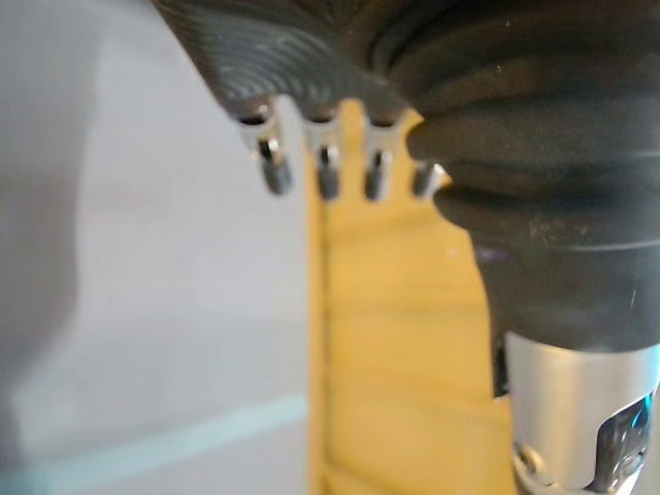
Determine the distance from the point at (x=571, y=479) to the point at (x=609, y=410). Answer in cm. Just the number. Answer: 2.3
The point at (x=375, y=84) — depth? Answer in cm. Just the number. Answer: 8.7
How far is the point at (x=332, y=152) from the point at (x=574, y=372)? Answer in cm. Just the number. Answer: 13.1
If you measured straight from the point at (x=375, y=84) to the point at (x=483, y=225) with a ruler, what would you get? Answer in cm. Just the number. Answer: 5.2
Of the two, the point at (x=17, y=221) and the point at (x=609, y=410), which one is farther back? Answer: point at (x=17, y=221)
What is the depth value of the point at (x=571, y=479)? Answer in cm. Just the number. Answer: 7.9
